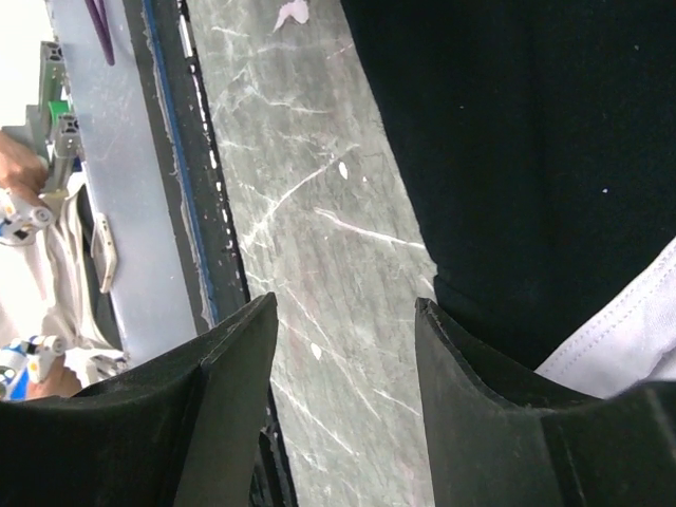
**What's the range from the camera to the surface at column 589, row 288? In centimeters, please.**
Roughly 12.0 centimeters from the viewpoint.

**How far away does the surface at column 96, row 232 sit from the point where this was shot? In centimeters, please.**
The camera is 72.7 centimeters from the surface at column 96, row 232.

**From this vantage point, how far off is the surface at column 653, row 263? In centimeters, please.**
10.6 centimeters, roughly.

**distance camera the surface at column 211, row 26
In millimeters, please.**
It's about 297 millimeters away.

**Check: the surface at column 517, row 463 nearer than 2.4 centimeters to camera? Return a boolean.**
False

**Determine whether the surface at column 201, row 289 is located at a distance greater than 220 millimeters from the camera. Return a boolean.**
True

